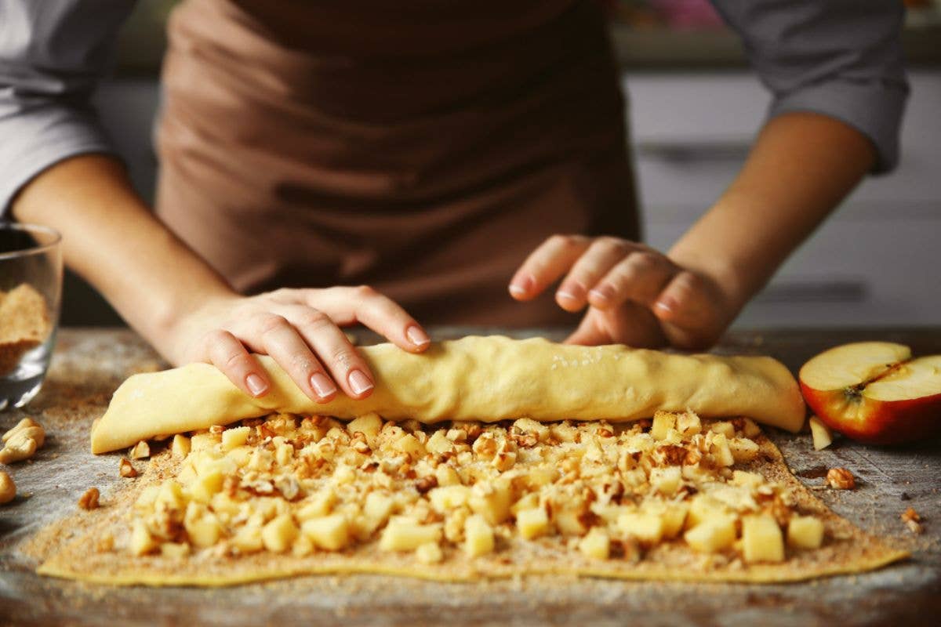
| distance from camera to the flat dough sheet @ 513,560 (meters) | 0.603 |
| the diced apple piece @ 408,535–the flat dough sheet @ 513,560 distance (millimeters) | 46 |
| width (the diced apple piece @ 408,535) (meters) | 0.014 |
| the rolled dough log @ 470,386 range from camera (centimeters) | 72.5 |
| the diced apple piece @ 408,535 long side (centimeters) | 2.6 |
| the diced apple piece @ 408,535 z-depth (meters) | 0.608 |
